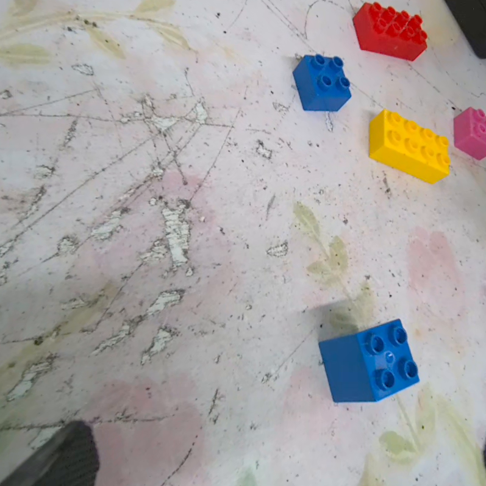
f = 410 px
Query: On a centred gripper, which side is a bumper pad against the pink brick located at [477, 133] least needed, left or right?
Result: left
Query: Is the x-value of the pink brick located at [477, 133] larger than that of the lone blue brick located at [368, 360] in the image?
Result: yes
Query: If the lone blue brick located at [368, 360] is the target, which direction of camera turn would worsen the aim, right or left?
Result: left
